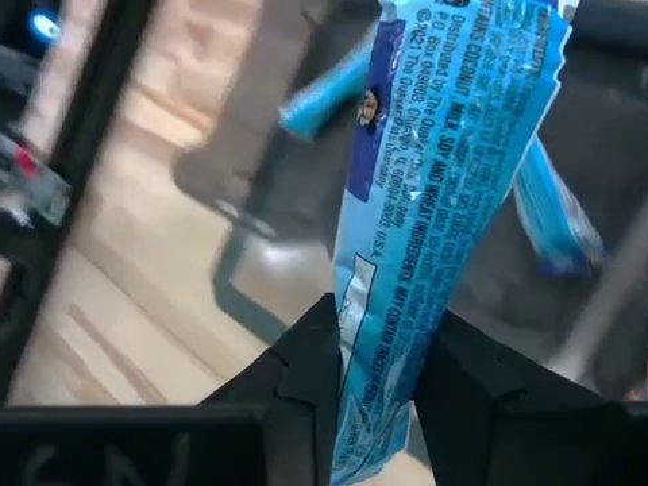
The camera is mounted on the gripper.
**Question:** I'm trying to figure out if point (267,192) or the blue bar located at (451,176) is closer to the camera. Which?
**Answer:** blue bar located at (451,176)

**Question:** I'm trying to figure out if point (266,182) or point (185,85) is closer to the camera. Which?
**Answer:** point (266,182)

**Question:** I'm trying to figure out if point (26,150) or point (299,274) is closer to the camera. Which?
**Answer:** point (299,274)

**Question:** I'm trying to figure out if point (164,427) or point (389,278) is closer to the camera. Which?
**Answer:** point (164,427)

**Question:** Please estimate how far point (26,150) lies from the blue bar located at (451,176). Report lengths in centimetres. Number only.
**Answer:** 67.7

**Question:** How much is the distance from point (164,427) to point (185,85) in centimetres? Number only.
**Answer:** 47.8

